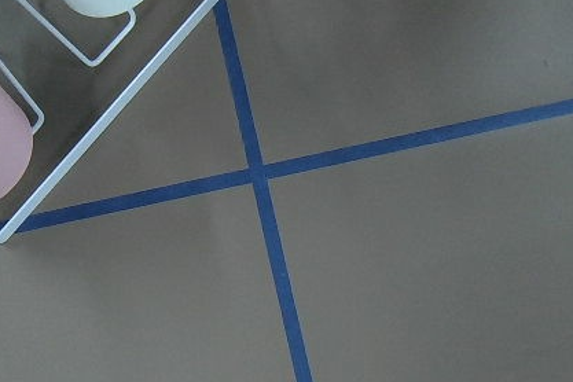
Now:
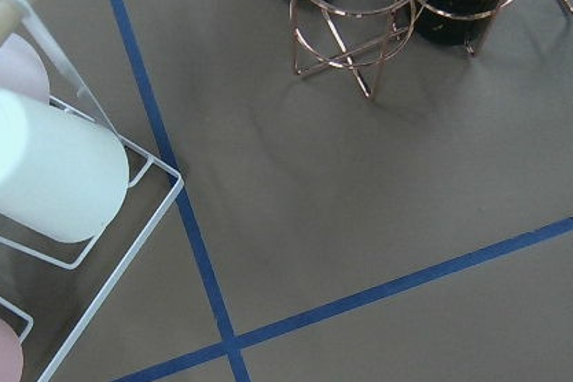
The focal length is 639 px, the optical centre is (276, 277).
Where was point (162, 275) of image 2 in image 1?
[191, 89]
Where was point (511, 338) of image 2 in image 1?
[558, 204]
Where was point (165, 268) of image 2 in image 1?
[194, 81]
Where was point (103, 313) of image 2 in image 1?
[122, 122]
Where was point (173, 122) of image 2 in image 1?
out of view
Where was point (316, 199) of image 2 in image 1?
[369, 28]
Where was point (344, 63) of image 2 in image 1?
out of view
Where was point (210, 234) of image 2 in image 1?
[248, 50]
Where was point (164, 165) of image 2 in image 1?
out of view
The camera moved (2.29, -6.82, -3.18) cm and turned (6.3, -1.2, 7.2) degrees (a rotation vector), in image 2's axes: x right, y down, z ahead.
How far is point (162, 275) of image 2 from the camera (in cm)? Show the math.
In image 1: (191, 89)
Lens distortion: small
With the camera's turn undone = (191, 89) rotated by (-6.3, 1.2, -7.2) degrees = (189, 174)
Parallax in y = 174 - 275 = -101 px
Pixels from centre = 174 - 277 = -103 px
Depth = (focal length * move down - pixels from centre * move ahead) / parallax = (639 * (-6.82) - (-103) * (-3.18)) / (-101) = (-4357.98 - 327.54) / (-101) = -4685.52 / (-101) = 46.4 cm
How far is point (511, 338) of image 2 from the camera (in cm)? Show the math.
In image 1: (558, 204)
Lens distortion: small
With the camera's turn undone = (558, 204) rotated by (-6.3, 1.2, -7.2) degrees = (564, 239)
Parallax in y = 239 - 338 = -99 px
Pixels from centre = 239 - 277 = -38 px
Depth = (focal length * move down - pixels from centre * move ahead) / parallax = (639 * (-6.82) - (-38) * (-3.18)) / (-99) = (-4357.98 - 120.84) / (-99) = -4478.82 / (-99) = 45.2 cm
